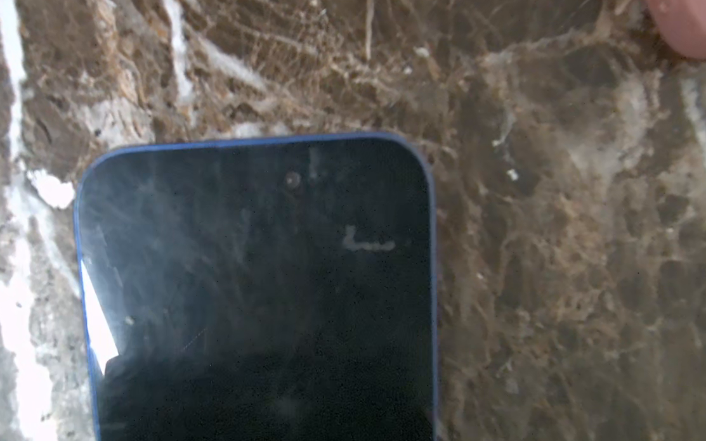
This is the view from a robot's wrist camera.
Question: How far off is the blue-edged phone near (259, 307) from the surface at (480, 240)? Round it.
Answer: Approximately 7 cm.

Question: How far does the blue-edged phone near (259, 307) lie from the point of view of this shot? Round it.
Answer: The depth is 8 cm.

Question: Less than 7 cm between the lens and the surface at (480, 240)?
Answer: No

